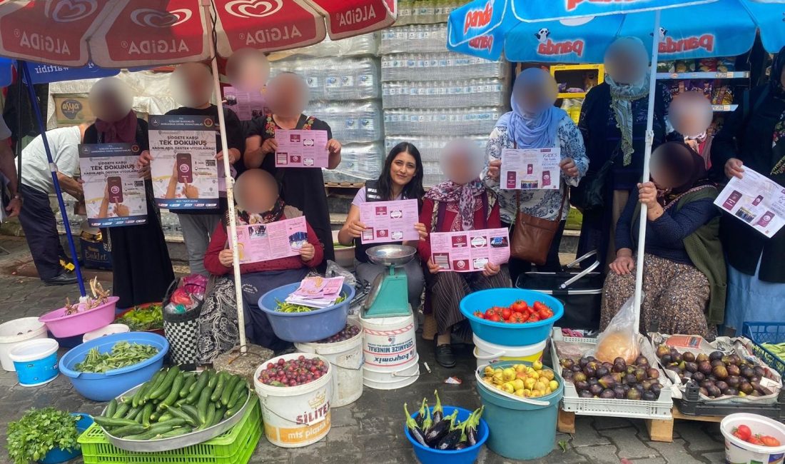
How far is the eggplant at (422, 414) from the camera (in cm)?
299.2
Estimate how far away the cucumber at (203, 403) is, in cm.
288.3
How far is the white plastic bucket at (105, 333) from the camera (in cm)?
422.3
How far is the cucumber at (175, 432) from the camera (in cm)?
274.8
